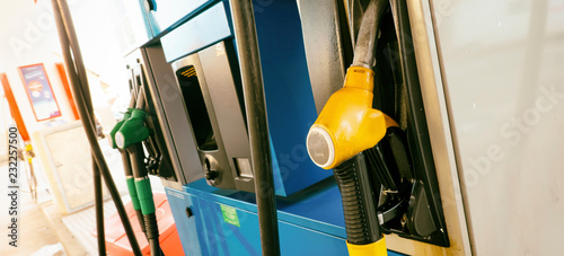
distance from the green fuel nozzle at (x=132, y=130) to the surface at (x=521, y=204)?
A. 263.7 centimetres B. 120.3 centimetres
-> B
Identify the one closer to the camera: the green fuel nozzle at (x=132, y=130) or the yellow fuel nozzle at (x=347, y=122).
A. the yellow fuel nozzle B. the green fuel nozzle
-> A
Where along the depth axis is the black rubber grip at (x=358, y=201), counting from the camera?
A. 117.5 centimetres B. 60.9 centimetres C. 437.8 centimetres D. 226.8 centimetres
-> B
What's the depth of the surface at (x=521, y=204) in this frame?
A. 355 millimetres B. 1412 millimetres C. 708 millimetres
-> C
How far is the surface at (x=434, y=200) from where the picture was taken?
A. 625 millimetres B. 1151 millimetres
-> A
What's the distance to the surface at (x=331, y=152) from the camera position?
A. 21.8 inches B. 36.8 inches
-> A
